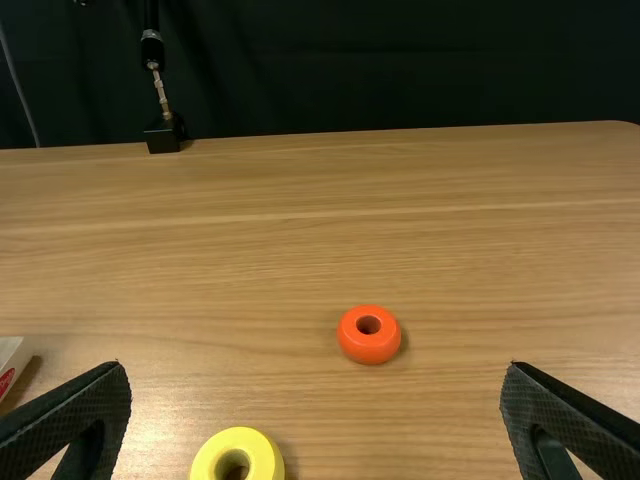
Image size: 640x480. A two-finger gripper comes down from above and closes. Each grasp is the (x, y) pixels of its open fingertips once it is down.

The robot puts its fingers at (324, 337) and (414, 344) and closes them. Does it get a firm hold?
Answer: Yes

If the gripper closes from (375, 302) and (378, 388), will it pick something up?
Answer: Yes

